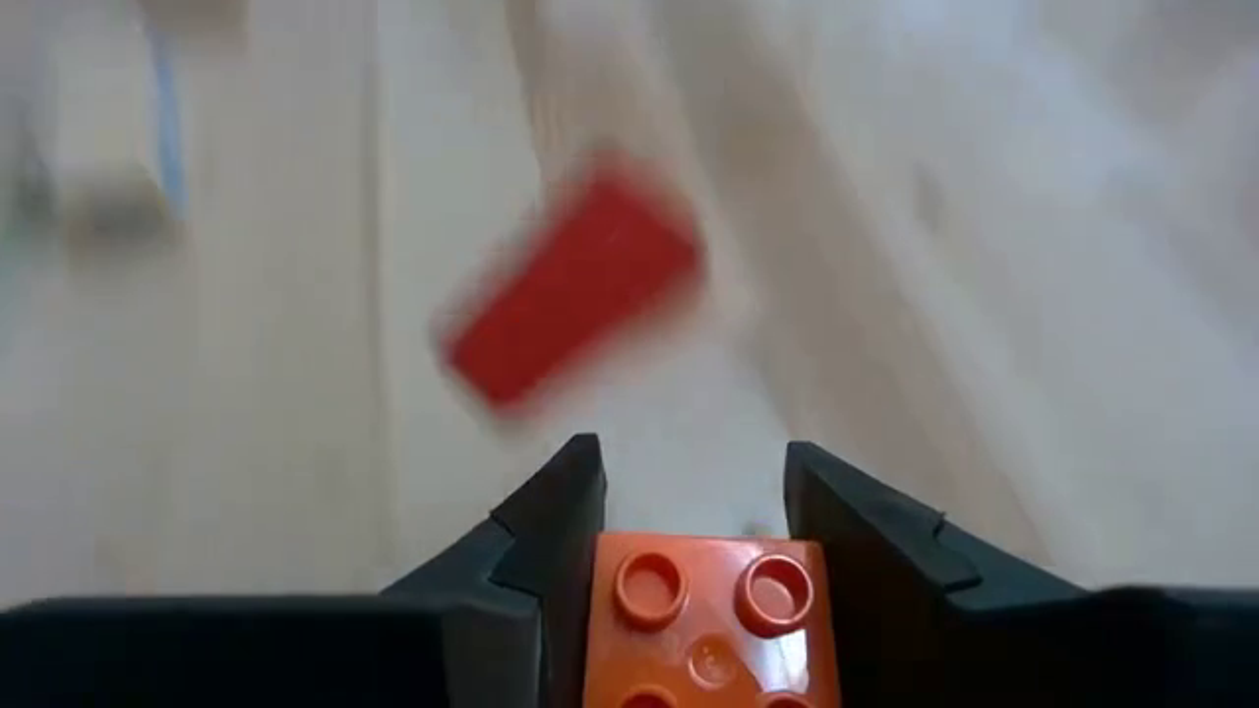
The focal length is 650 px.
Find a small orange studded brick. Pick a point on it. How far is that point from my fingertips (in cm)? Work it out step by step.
Where the fingertips would meet: pixel (705, 471), depth ≈ 10.9 cm
Small orange studded brick: pixel (709, 614), depth ≈ 8.1 cm
Forward = object depth - fingertip depth = 8.1 - 10.9 = -2.8 cm
Right of the fingertips ≈ -0.2 cm
Down from the fingertips ≈ 1.3 cm
Distance = sqrt(forward^2 + right^2 + down^2) = sqrt((-2.8)^2 + (-0.2)^2 + 1.3^2) = 3.1 cm
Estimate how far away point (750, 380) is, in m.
0.14
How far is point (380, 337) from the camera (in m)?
0.15
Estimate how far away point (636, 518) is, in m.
0.13
